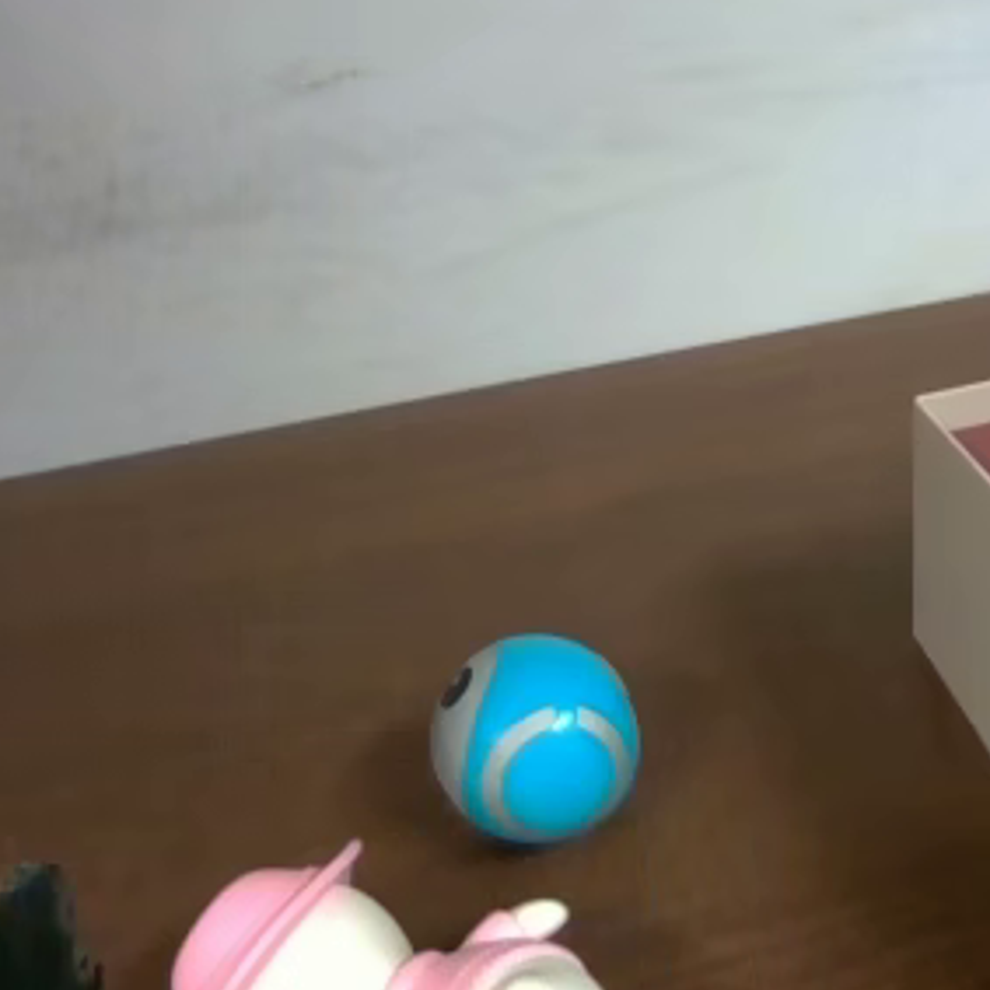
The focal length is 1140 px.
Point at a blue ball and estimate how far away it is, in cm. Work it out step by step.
Pixel: (540, 746)
Opposite edges: (432, 739), (638, 739)
Size in pixels = 638 − 432 = 206 px
Physical size ≈ 5.7 cm
Depth = focal length × physical size ÷ size in pixels = 1140 × 5.7 ÷ 206 = 31.5 cm
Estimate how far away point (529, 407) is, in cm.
60.3
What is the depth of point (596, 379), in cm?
61.9
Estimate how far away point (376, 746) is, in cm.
38.4
